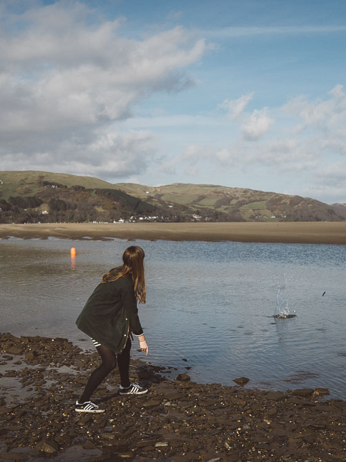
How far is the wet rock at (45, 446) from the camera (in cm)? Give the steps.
Opposite edges: (37, 444), (56, 450)
Physical span ≈ 24.9 cm
Apparent span = √((56 - 37)² + (450 - 444)²) = 20 px
Focal length ≈ 450 px
Distance = focal length × physical span / apparent span = 450 × 24.9 / 20 = 560.2 cm
